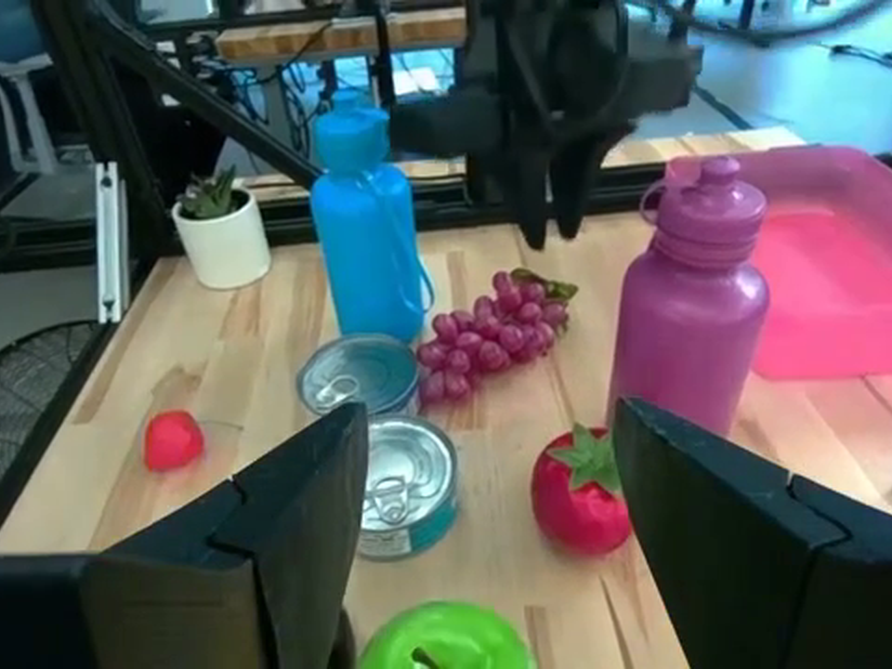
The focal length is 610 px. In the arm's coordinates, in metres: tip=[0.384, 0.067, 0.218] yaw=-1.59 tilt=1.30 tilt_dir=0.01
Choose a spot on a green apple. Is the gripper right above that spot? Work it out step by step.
Green apple: pixel (446, 634)
Spot straight below the gripper: below the picture
Offset right in the picture ≈ -0.030 m
Offset up in the picture ≈ 0.045 m
Picture right, in the arm's axes = (cos(yaw), sin(yaw)) = (cos(-1.59), sin(-1.59)) = (-0.019, -1.000)
Picture up, in the arm's axes = (-sin(yaw), cos(yaw)) = (1.000, -0.019)
Move = offset right × picture right + offset up × picture up = -0.030 × (-0.019, -1.000) + 0.045 × (1.000, -0.019) = (0.046, 0.029) m
New position = tip + move = (0.384, 0.067) + (0.046, 0.029) = (0.430, 0.096) m
Distance to move = √(0.046² + 0.029²) = 0.054 m
Lined up (within 0.02 m)? 0.054 ≥ 0.02, so no
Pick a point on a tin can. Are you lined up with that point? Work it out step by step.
Tin can: pixel (409, 498)
Spot straight below the gripper: below the picture
Offset right in the picture ≈ -0.056 m
Offset up in the picture ≈ 0.141 m
Picture right, in the arm's axes = (cos(yaw), sin(yaw)) = (cos(-1.59), sin(-1.59)) = (-0.019, -1.000)
Picture up, in the arm's axes = (-sin(yaw), cos(yaw)) = (1.000, -0.019)
Move = offset right × picture right + offset up × picture up = -0.056 × (-0.019, -1.000) + 0.141 × (1.000, -0.019) = (0.142, 0.053) m
New position = tip + move = (0.384, 0.067) + (0.142, 0.053) = (0.526, 0.120) m
Distance to move = √(0.142² + 0.053²) = 0.152 m
Lined up (within 0.02 m)? 0.152 ≥ 0.02, so no
